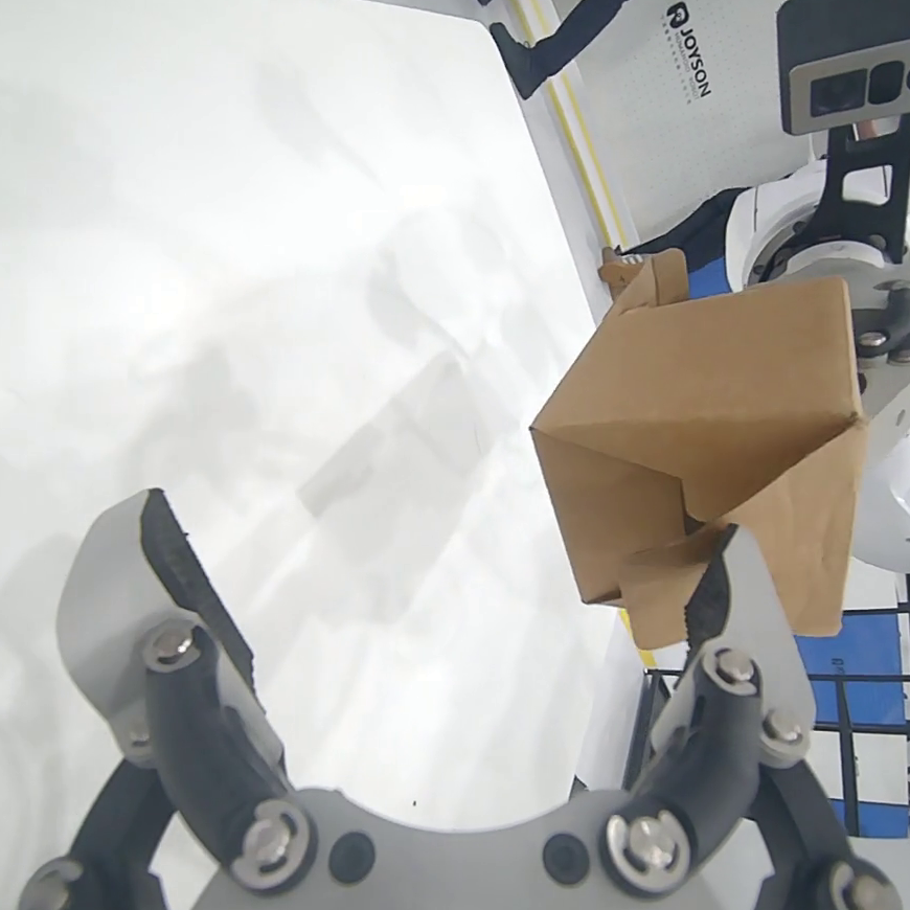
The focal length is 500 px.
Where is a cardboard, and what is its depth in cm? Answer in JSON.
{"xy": [692, 417], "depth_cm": 12.4}
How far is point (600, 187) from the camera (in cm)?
263.9
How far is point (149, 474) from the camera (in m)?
0.186
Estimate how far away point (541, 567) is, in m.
0.441
